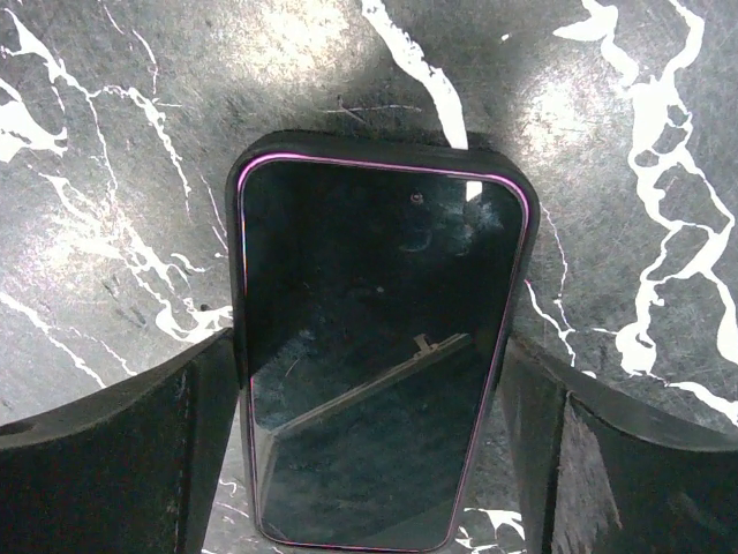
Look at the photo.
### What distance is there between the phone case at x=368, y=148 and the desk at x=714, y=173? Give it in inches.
About 3.5 inches

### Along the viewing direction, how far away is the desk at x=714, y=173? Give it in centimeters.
About 12.3 centimeters

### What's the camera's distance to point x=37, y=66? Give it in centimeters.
About 11.9 centimeters

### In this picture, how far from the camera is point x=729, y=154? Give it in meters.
About 0.121 meters

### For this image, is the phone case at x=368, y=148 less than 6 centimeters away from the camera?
Nope

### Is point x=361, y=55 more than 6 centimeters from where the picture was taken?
Yep

